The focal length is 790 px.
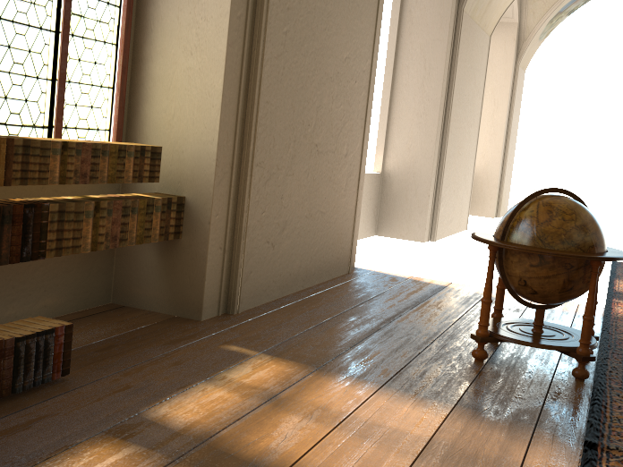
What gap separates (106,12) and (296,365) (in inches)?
126

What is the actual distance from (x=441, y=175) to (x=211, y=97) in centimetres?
832

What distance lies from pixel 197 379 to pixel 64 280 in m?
1.85

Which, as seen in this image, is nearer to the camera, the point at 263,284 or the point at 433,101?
the point at 263,284

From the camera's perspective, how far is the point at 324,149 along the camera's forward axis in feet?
28.2

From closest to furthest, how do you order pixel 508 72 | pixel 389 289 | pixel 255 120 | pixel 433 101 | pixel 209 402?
pixel 209 402, pixel 255 120, pixel 389 289, pixel 433 101, pixel 508 72

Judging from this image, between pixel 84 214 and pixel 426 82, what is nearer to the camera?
pixel 84 214

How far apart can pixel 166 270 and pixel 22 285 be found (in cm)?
124

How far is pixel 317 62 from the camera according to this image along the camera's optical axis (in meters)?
8.06

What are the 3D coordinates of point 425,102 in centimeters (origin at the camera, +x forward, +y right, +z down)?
(1384, 201, -231)

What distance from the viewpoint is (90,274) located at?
22.1 feet

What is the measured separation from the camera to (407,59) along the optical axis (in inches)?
547

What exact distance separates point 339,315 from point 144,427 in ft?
11.2

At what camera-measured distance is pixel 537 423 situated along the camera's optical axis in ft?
16.5

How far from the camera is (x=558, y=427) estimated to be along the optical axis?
4.95 m

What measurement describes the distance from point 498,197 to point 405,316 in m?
14.5

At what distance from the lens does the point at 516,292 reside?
643 centimetres

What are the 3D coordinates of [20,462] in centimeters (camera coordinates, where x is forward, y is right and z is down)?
(375, -135, 106)

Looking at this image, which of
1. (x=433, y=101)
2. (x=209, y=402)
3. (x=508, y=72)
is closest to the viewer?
(x=209, y=402)

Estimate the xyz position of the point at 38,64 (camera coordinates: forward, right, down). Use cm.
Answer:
(578, -197, -122)

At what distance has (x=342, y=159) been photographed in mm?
9180

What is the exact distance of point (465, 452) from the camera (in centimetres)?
439
